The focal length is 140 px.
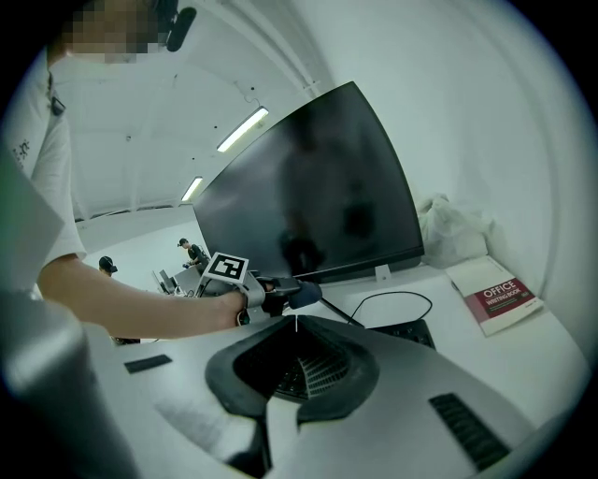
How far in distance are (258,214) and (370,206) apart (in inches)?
9.84

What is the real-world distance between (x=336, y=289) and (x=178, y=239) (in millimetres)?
4822

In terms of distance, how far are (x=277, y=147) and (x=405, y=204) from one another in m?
0.279

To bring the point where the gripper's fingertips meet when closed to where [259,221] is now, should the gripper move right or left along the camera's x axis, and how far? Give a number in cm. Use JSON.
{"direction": "left", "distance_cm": 9.2}

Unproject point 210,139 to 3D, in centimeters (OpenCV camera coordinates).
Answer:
(-187.2, -222.8, 229.7)

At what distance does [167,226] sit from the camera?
10.845 feet

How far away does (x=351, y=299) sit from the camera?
348mm

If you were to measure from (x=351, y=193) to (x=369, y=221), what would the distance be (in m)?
0.060

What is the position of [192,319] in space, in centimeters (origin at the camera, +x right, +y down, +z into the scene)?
(-14.4, 10.0, 15.0)

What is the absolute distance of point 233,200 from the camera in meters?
0.358

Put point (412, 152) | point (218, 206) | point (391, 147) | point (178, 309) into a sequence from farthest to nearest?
1. point (412, 152)
2. point (218, 206)
3. point (391, 147)
4. point (178, 309)

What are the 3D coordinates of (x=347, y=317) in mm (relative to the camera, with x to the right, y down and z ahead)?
(105, 159, 281)

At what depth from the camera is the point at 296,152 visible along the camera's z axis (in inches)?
10.12

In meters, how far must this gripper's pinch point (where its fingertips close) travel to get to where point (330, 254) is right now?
0.199

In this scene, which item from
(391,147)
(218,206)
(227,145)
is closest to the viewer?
(391,147)

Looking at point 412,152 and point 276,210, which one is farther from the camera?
point 412,152

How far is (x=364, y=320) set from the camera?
0.264 meters

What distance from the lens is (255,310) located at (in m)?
0.204

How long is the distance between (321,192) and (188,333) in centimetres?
31.4

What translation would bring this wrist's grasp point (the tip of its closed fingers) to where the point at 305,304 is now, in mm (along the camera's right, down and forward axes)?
(20, 73, 180)

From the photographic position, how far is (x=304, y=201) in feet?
0.920

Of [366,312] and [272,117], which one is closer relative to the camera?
[366,312]

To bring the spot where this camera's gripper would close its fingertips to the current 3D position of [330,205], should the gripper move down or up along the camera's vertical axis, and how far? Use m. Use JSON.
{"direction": "up", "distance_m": 0.129}

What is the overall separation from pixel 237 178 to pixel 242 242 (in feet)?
0.577

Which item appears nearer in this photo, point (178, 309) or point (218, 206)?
point (178, 309)

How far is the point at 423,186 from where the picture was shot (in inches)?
23.04

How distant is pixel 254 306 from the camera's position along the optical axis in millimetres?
205
